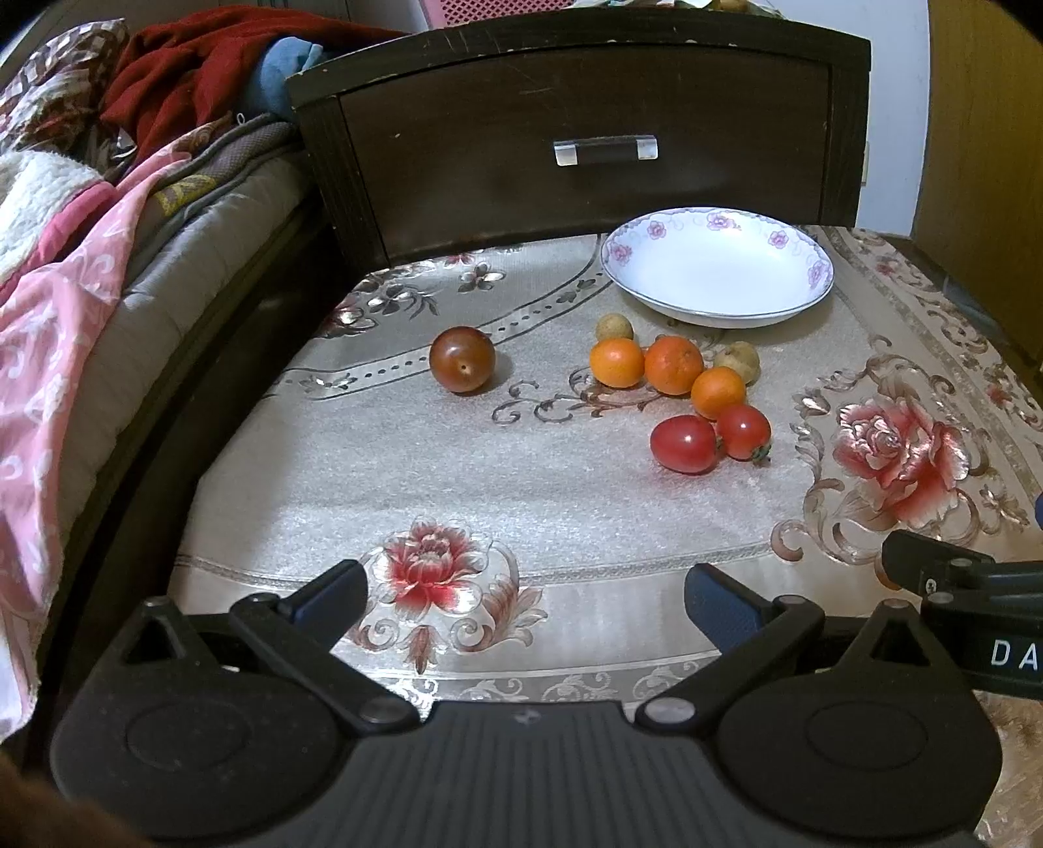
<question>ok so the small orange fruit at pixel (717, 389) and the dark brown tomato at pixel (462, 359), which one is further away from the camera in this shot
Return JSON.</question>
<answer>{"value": "dark brown tomato"}</answer>
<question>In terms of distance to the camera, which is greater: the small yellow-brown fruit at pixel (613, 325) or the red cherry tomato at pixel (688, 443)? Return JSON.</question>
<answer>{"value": "small yellow-brown fruit"}</answer>
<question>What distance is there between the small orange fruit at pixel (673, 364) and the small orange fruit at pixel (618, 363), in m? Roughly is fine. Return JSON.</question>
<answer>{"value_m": 0.03}</answer>
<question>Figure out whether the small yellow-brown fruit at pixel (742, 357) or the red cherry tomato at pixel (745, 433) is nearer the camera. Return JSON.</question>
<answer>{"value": "red cherry tomato"}</answer>
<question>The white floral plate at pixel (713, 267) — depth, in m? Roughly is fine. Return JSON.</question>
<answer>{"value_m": 0.36}</answer>
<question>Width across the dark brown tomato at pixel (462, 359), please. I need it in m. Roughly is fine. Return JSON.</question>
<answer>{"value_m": 0.04}</answer>
